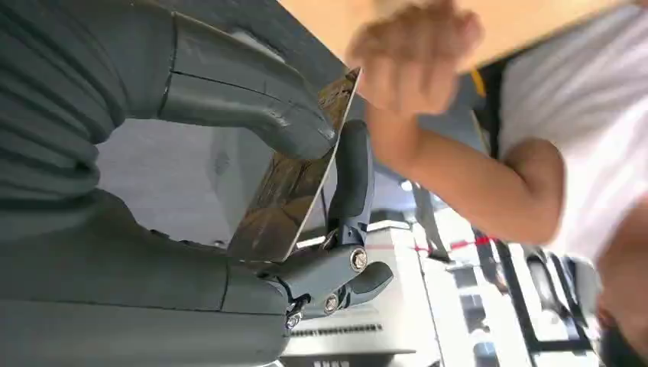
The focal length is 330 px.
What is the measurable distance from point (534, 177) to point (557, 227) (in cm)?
8.3

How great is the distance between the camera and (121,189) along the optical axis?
270.4 centimetres

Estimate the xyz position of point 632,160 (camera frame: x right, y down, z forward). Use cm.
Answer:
(44.7, -3.7, 47.5)

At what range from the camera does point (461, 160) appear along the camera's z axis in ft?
1.570

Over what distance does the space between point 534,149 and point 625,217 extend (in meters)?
0.159

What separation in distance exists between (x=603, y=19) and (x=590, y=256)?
1.192 feet

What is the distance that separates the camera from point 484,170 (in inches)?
19.14

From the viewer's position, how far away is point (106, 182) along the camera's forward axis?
8.346 ft

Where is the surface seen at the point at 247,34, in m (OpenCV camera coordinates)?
(-0.335, -0.656, 1.422)

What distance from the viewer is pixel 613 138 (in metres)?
0.480

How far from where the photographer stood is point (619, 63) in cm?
47.5

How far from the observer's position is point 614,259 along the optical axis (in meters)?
0.492

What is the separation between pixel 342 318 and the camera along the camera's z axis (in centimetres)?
525.1

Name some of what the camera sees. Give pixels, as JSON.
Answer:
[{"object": "card", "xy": [294, 180]}]

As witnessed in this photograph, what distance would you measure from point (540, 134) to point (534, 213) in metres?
0.130
